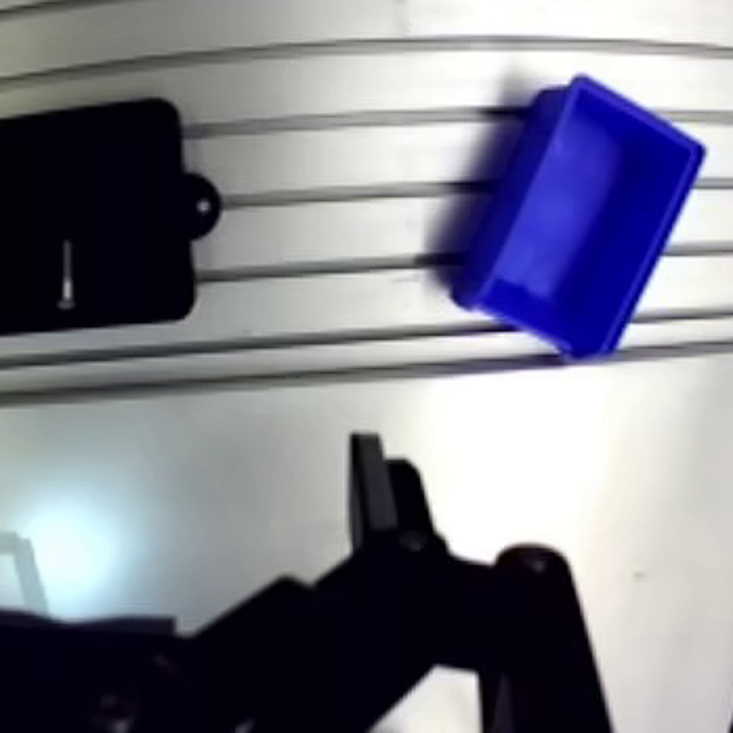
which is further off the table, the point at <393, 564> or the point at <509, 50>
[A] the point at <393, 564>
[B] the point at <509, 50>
[A] the point at <393, 564>
